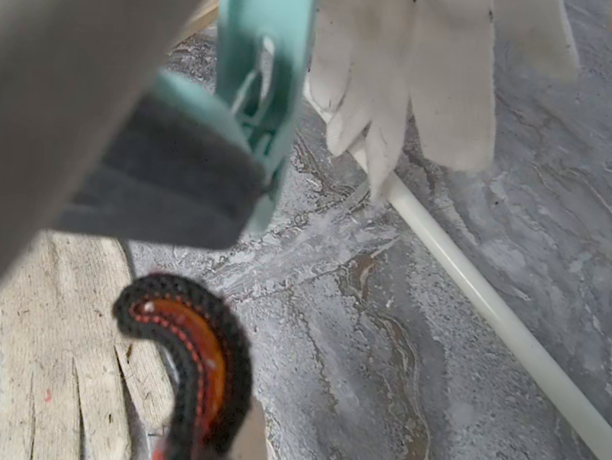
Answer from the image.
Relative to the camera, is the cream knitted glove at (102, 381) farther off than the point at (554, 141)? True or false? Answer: false
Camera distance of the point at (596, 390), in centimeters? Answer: That's 32.0 cm.
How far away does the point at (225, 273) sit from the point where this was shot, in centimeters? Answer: Approximately 35.3 cm.
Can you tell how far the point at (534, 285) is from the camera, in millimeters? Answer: That's 342 mm.
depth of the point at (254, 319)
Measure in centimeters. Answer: The point at (254, 319) sits about 34.2 cm away.
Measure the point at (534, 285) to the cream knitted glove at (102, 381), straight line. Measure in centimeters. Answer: My estimate is 26.7 cm.
